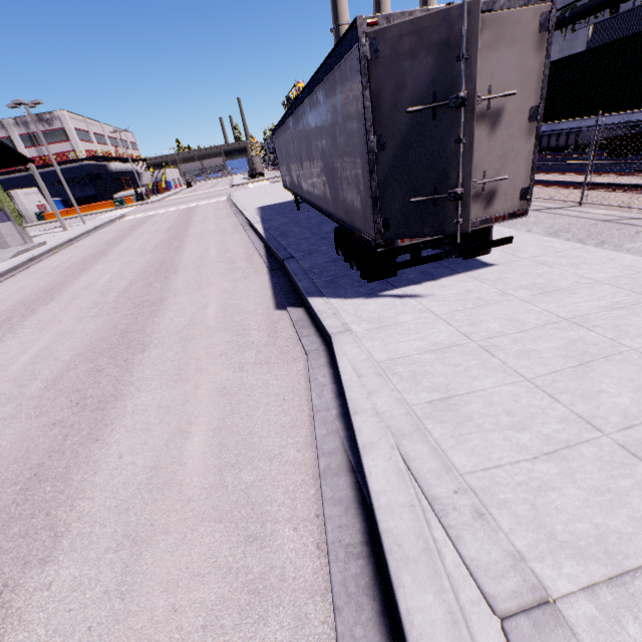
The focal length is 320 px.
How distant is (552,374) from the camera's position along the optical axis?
329 centimetres

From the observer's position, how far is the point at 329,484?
9.34 ft

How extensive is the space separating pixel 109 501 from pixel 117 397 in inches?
75.2

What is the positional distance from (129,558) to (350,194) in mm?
5729

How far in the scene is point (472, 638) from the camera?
171cm

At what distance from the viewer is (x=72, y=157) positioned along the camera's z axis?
177 ft

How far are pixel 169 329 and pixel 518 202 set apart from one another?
6803 millimetres

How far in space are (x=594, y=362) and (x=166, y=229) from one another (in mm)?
21719

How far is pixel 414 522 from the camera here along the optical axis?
7.36 ft

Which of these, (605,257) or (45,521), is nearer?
(45,521)

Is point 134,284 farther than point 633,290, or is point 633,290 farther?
point 134,284

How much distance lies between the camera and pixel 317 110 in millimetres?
6715

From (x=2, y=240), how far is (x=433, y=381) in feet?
92.3

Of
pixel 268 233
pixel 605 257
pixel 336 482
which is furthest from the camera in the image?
pixel 268 233

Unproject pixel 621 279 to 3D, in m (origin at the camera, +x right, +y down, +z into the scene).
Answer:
(4.45, -0.62, 4.75)

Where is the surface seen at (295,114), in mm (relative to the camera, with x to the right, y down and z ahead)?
(-740, -5960, 9281)

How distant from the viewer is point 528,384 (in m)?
3.22

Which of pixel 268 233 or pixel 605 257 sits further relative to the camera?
pixel 268 233

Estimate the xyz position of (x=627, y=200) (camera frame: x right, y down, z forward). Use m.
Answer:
(7.86, -3.10, 8.23)

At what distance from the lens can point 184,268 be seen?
10.7m

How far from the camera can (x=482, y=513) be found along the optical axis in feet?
7.26

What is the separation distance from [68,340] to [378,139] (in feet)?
24.0

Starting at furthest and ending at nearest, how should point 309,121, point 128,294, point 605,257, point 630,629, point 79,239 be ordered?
point 79,239 → point 128,294 → point 309,121 → point 605,257 → point 630,629
